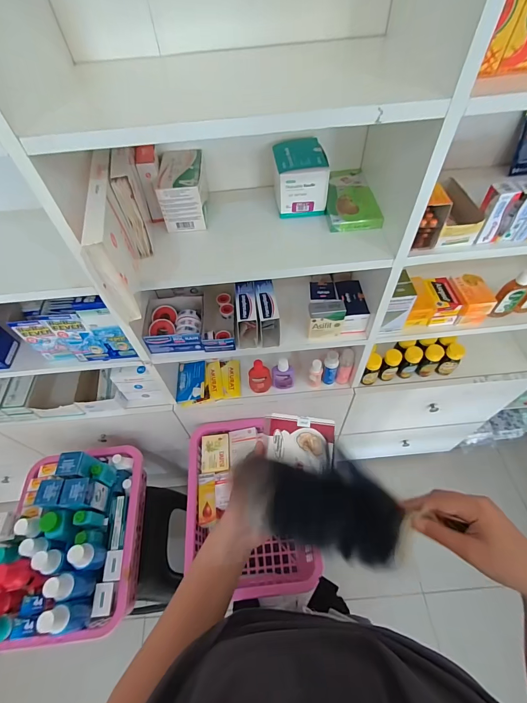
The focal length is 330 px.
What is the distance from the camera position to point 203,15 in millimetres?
485

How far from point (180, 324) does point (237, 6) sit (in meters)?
0.513

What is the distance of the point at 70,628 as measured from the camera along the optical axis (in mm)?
703

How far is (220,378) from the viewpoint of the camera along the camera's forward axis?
0.920m

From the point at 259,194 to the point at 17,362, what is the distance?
0.642 m

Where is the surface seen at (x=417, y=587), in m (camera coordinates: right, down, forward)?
(0.531, 0.812, 1.136)

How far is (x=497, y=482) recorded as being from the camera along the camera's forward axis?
4.429ft

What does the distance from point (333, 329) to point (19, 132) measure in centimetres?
57.0

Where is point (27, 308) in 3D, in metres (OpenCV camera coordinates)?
(-0.474, -0.087, 0.663)

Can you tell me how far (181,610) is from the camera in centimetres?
34.7

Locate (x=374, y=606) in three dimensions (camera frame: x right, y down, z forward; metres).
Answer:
(0.384, 0.885, 1.145)

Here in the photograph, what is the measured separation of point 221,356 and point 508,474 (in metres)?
1.309

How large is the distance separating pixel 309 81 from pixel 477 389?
88.5 cm

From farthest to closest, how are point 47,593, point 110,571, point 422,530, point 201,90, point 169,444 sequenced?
point 169,444
point 110,571
point 47,593
point 201,90
point 422,530

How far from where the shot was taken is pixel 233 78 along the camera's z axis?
1.794 ft

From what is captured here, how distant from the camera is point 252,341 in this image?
0.719 m

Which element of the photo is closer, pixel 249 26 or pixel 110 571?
pixel 249 26

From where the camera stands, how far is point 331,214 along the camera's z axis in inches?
23.24

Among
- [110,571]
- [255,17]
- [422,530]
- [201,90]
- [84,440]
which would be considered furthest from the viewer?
[84,440]

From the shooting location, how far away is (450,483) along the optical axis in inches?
52.96

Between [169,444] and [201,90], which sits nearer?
[201,90]

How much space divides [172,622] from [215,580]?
56mm

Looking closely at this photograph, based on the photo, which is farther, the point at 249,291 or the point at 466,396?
the point at 466,396
